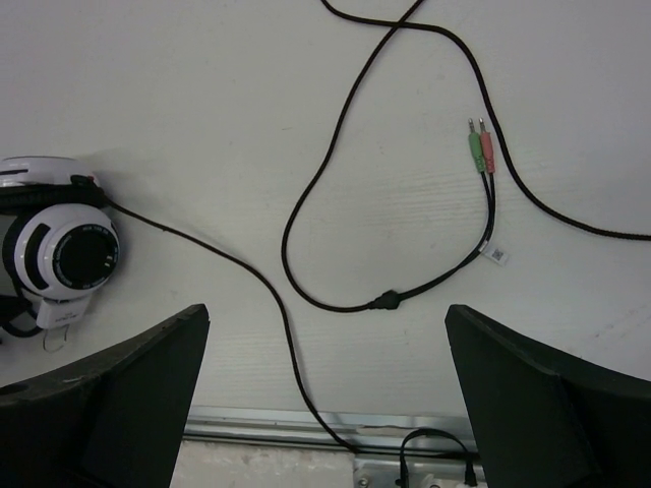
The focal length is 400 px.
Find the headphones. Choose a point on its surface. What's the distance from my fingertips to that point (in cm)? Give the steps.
Where the fingertips would meet: at (325, 309), depth: about 14.9 cm
Headphones: at (59, 243), depth: about 36.1 cm
Forward = object depth - fingertip depth = 36.1 - 14.9 = 21.2 cm
Right of the fingertips: about -24.5 cm
Down from the fingertips: about -2.6 cm
Straight-line distance = sqrt(forward^2 + right^2 + down^2) = sqrt(21.2^2 + (-24.5)^2 + (-2.6)^2) = 32.5 cm
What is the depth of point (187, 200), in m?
0.42
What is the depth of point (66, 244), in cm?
36.6
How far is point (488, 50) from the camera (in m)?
0.34
